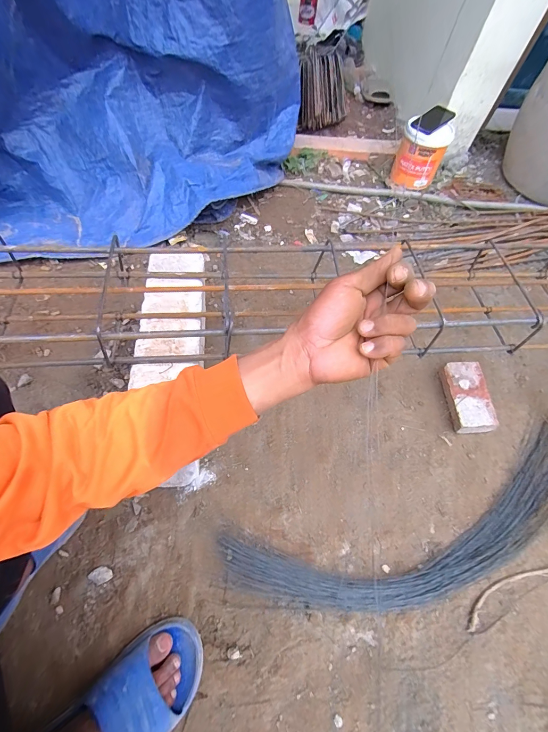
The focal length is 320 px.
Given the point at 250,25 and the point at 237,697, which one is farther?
the point at 250,25

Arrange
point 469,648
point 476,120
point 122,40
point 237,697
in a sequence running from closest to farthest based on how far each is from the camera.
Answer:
point 237,697 < point 469,648 < point 122,40 < point 476,120

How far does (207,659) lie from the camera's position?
48.0 centimetres

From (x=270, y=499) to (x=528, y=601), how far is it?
1.542 feet

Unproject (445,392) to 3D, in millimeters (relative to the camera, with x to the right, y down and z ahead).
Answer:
(398, 62, 746)

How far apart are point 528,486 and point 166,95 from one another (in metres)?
1.270

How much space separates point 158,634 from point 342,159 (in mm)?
1399

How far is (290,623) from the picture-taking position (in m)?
0.507

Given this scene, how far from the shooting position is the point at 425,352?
1.736 ft

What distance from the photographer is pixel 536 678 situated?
0.501 metres

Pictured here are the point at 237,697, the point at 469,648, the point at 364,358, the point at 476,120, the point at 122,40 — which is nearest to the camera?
the point at 364,358

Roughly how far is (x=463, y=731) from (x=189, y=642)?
415 mm

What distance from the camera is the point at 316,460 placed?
644mm

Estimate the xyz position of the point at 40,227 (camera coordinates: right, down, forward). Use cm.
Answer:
(-62.0, -36.8, 85.4)

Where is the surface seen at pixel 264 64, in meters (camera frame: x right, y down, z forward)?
(-0.024, -0.788, 0.843)

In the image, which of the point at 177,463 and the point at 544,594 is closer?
the point at 177,463

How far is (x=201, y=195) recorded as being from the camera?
2.775 ft

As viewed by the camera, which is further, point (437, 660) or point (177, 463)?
point (437, 660)

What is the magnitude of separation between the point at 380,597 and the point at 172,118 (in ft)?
3.949

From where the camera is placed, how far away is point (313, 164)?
3.761ft

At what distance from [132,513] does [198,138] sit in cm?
97.6

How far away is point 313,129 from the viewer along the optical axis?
4.052 ft

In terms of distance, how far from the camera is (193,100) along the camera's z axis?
865mm
